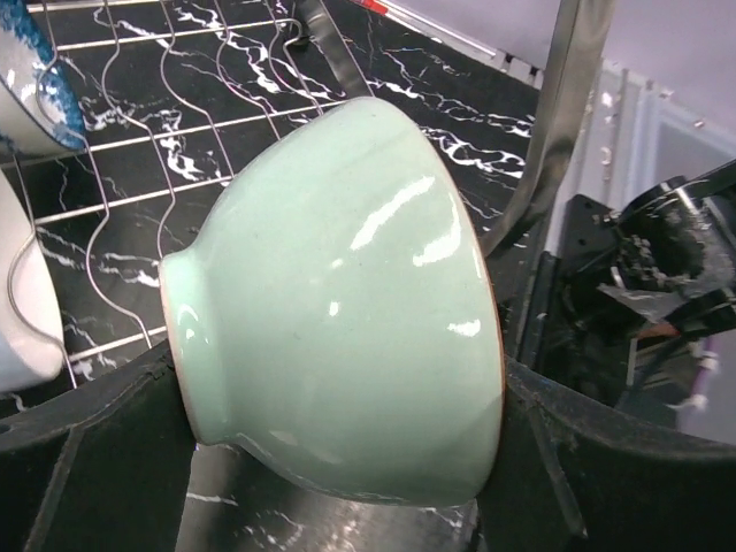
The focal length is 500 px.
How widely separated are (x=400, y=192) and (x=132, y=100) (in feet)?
1.113

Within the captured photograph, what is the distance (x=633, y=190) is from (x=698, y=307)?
22.3cm

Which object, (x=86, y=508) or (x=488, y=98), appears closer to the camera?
(x=86, y=508)

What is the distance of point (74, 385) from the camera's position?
273mm

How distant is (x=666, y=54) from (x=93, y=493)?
620 mm

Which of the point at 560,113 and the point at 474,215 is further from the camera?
the point at 474,215

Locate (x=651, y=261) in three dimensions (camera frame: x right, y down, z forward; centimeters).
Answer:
(16.1, -0.8, 29.1)

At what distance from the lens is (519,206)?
0.809 feet

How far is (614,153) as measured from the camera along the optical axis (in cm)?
48.5

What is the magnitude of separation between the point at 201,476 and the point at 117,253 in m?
0.150

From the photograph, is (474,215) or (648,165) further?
(648,165)

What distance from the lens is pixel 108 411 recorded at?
82 mm

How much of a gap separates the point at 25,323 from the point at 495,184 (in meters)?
0.350

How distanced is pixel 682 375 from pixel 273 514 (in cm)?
32.5

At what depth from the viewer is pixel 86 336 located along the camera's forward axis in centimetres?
28.6

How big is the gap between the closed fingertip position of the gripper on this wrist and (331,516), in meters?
0.181

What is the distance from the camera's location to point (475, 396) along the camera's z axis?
0.323ft

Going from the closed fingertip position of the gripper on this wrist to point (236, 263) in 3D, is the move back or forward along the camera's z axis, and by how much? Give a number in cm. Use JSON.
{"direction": "back", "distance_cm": 4.2}

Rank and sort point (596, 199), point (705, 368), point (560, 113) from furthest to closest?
1. point (596, 199)
2. point (705, 368)
3. point (560, 113)

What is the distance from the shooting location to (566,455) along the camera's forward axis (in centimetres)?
7.8

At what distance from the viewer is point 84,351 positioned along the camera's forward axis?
0.282 metres

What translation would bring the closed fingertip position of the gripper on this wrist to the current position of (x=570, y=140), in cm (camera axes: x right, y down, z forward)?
(10.0, -7.8, 7.4)

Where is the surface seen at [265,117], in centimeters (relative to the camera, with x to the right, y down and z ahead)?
(-8.1, -12.5, 38.8)

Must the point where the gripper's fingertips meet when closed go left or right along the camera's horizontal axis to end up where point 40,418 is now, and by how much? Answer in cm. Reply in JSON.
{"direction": "left", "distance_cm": 4.3}

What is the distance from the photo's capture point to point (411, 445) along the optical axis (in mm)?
99

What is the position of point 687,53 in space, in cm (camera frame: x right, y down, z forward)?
(31.7, -22.2, 51.0)

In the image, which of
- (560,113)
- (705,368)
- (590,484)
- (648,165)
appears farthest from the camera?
(648,165)
